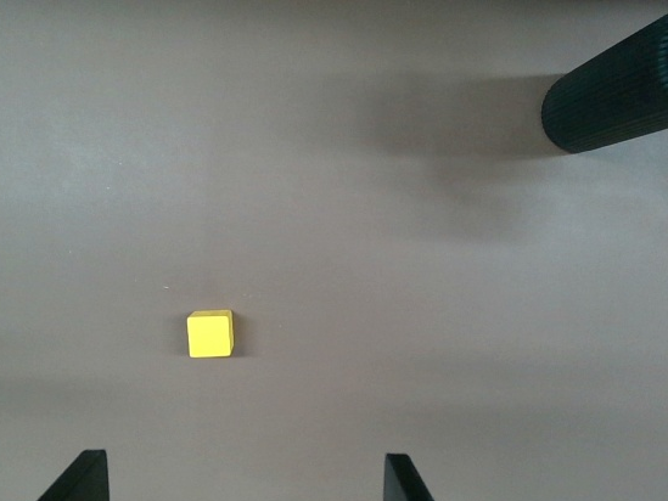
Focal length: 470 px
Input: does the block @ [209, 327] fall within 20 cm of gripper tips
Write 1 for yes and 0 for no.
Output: 0
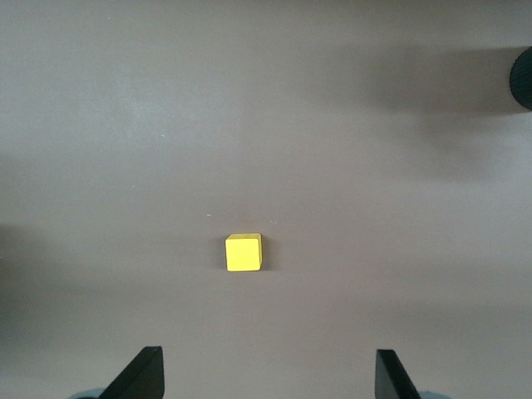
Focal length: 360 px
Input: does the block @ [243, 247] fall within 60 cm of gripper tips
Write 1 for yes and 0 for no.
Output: 1
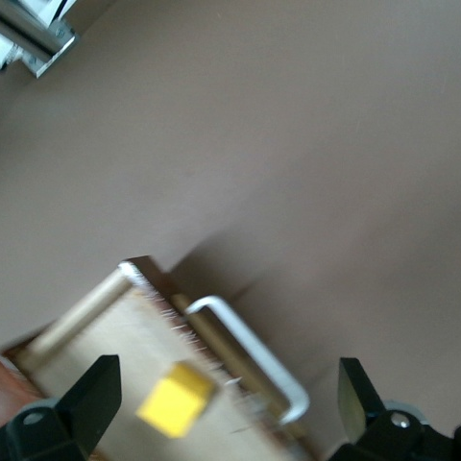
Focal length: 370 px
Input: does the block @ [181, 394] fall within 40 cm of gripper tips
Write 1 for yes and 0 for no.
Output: 1
